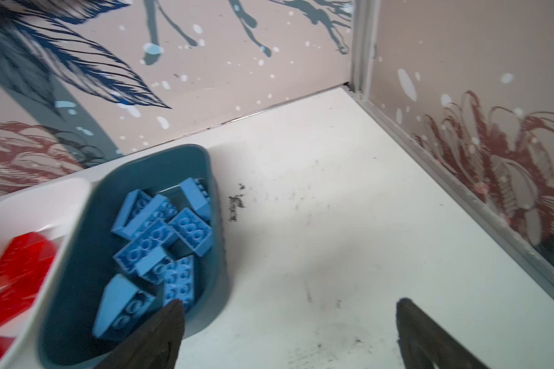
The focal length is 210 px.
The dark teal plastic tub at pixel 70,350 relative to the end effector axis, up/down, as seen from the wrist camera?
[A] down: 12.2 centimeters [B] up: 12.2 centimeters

[A]

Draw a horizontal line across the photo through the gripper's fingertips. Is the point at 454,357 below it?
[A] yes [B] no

[A]

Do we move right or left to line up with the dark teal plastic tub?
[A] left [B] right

[A]

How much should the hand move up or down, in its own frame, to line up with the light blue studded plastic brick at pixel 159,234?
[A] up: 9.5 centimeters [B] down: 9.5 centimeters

[B]

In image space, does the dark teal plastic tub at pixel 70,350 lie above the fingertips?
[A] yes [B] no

[B]

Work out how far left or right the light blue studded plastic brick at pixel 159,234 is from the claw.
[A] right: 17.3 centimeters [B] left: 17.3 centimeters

[B]

